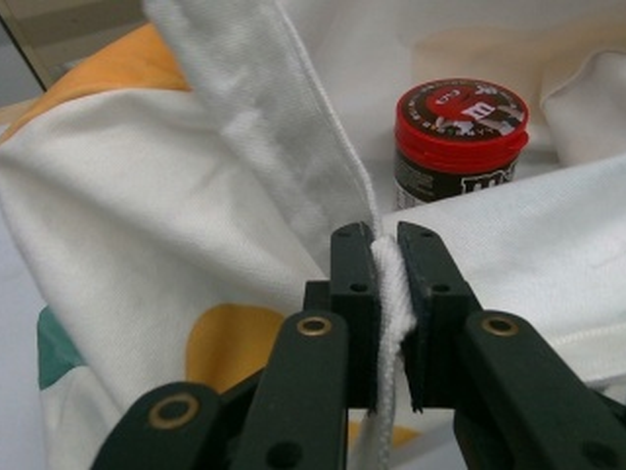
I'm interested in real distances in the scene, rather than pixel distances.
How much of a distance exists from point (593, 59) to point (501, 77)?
0.05 m

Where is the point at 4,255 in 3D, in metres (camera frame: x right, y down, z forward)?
(-0.196, 0.013, 0.282)

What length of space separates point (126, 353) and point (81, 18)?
139.9 cm

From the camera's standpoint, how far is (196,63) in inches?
4.98

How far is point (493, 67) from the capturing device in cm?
25.1

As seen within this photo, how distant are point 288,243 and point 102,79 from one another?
0.09 m

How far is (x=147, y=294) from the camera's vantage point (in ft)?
0.49

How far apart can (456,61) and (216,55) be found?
0.581 ft

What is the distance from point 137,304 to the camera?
0.15m

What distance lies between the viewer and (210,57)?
0.12 m

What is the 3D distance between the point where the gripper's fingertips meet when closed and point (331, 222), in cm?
2.7

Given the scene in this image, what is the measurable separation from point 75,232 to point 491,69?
238 millimetres

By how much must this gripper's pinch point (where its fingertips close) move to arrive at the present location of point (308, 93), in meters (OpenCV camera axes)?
(-0.018, -0.047, 0.005)

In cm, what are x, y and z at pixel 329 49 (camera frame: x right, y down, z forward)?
(1.0, -10.4, 23.7)

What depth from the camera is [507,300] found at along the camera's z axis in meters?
0.12

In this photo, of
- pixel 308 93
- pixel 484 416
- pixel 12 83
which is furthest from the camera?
pixel 12 83

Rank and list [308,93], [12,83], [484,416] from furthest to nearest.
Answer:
[12,83] → [308,93] → [484,416]

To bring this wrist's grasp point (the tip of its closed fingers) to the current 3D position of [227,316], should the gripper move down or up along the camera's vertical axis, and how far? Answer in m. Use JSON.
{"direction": "down", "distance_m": 0.023}

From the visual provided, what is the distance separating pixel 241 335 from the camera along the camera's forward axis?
16.3 centimetres

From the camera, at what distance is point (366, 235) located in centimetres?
10.7

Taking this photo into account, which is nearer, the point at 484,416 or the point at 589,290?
the point at 484,416

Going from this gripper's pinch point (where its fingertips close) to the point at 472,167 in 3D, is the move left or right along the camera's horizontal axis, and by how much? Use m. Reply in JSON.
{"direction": "right", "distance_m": 0.057}

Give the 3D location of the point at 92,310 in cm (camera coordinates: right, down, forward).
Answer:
(-7.1, 2.4, 14.2)

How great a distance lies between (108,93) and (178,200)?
45 millimetres

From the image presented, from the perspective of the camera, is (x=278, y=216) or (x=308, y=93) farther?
(x=278, y=216)

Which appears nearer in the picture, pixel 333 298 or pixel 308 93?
pixel 333 298

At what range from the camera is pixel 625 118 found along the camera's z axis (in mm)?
219
